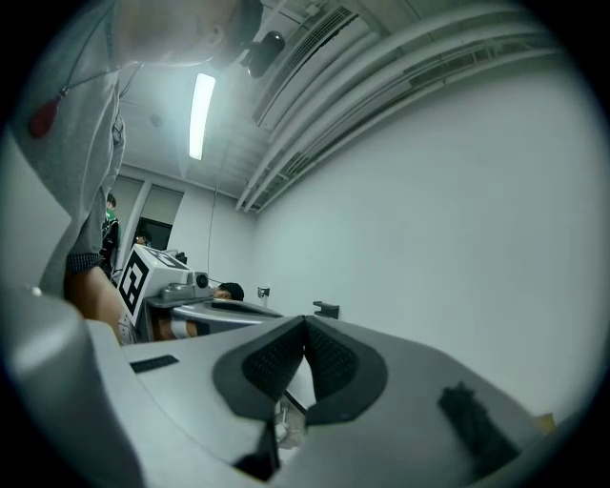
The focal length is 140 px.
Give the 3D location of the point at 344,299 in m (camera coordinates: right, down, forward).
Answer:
(0.244, 0.365, 0.875)

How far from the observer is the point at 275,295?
1555 millimetres

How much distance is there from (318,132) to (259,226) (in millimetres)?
1920

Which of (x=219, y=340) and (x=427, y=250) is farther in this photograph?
(x=427, y=250)

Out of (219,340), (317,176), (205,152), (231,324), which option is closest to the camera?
(219,340)

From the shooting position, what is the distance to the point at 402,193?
2.380ft

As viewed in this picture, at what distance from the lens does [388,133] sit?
85.9 cm

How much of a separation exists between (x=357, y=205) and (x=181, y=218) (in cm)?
273.0

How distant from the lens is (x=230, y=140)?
1525 mm

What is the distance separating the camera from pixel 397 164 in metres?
0.774

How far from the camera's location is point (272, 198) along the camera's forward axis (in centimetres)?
226.4

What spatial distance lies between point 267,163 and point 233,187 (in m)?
1.324

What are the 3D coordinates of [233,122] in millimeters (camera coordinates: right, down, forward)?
(-850, -1413, 1281)

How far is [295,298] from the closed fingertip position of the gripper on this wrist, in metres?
1.251

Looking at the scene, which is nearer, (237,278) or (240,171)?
(240,171)

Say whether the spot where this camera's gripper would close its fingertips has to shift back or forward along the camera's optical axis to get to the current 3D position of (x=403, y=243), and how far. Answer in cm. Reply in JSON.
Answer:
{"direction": "forward", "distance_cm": 56.8}

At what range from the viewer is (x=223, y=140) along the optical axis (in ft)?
4.974

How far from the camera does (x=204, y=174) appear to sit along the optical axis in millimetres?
2099

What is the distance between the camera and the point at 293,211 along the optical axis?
1703 mm

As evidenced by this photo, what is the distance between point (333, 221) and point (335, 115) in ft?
2.881

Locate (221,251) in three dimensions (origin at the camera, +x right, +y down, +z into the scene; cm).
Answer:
(-151.3, 14.2, 233.7)

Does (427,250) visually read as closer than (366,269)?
Yes

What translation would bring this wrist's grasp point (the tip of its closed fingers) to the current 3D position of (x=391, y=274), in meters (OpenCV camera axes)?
(0.454, 0.116, 0.582)

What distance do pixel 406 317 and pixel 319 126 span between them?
1.490 m

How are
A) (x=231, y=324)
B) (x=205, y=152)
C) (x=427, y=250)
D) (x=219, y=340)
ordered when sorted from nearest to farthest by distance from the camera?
(x=219, y=340) < (x=231, y=324) < (x=427, y=250) < (x=205, y=152)

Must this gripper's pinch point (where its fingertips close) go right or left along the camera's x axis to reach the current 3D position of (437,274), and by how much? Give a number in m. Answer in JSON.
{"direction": "right", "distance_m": 0.599}

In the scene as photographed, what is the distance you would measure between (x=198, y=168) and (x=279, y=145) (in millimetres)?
1730
